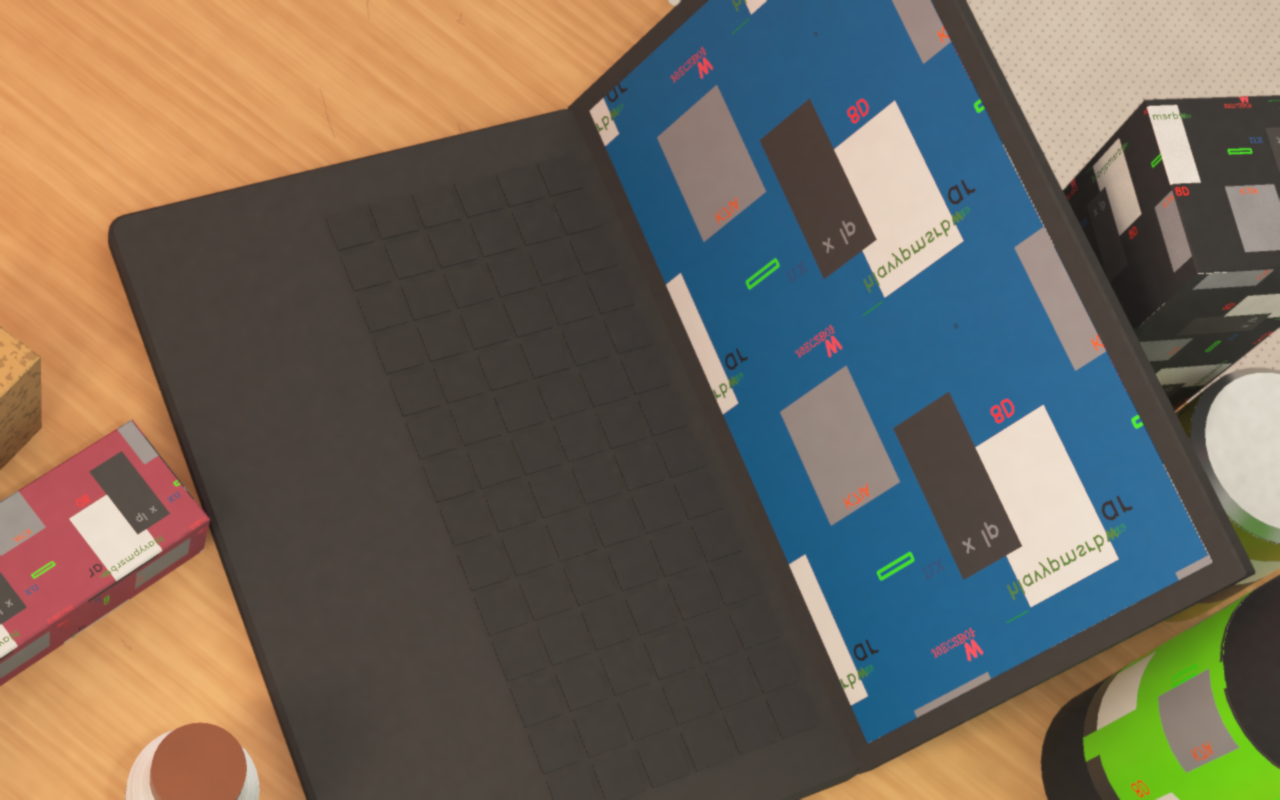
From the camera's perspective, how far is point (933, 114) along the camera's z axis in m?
0.77

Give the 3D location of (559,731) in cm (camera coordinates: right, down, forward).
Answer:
(-3.1, 12.6, 79.7)

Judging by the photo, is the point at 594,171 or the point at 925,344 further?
the point at 594,171

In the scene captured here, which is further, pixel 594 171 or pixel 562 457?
pixel 594 171

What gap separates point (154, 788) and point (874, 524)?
0.29 meters

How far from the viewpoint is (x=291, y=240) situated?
2.787 feet

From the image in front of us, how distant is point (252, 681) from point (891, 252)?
0.29m

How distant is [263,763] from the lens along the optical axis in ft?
2.55

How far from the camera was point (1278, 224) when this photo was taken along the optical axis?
0.74m

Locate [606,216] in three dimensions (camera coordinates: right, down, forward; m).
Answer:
(-0.014, -0.078, 0.891)

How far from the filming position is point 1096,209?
0.79 metres

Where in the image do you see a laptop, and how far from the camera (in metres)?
[674,423], 0.860 metres

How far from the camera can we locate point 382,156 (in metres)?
0.88

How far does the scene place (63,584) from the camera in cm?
74.7

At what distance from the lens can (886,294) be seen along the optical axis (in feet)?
2.61

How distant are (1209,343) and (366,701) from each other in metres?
0.34

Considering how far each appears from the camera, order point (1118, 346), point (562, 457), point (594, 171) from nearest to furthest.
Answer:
point (1118, 346)
point (562, 457)
point (594, 171)

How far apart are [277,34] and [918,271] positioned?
0.996ft
